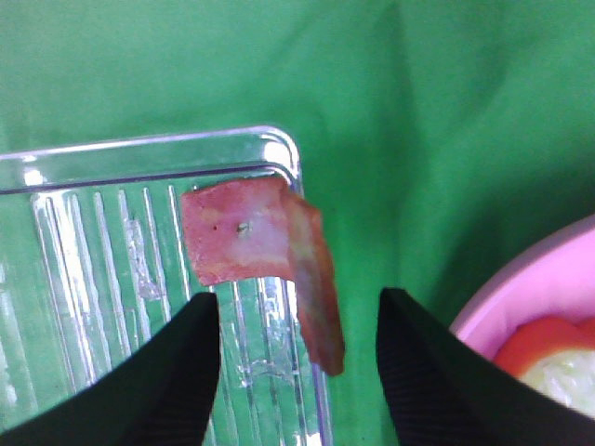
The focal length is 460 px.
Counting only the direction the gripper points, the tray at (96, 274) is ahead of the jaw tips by 83 mm.
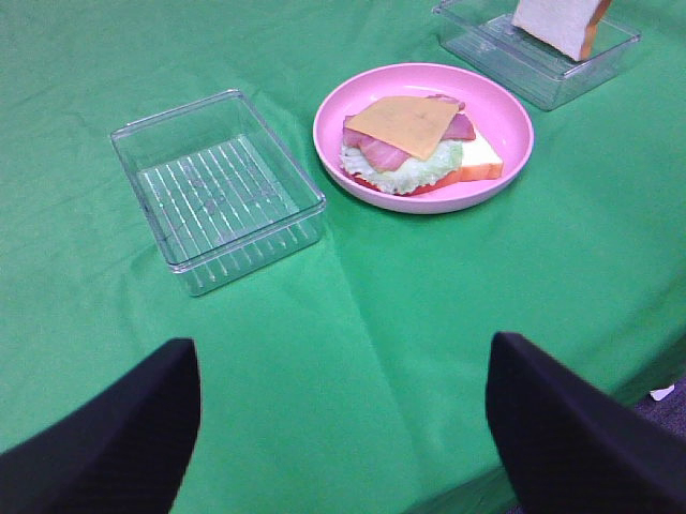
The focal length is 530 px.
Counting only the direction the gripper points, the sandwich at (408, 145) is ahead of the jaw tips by 370 mm.
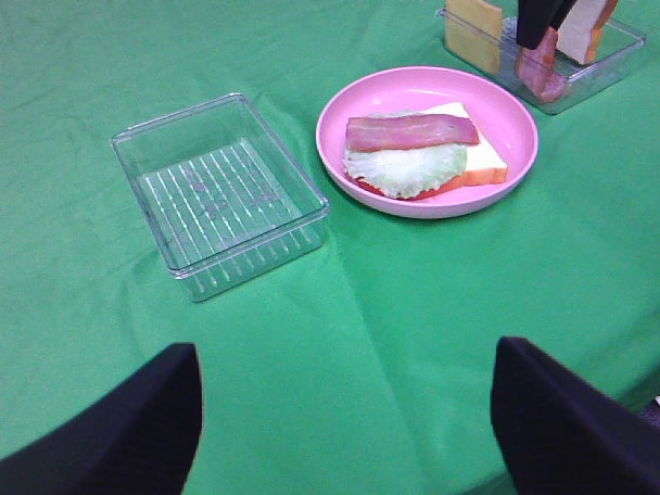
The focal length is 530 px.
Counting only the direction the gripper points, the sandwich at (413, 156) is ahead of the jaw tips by 389 mm.
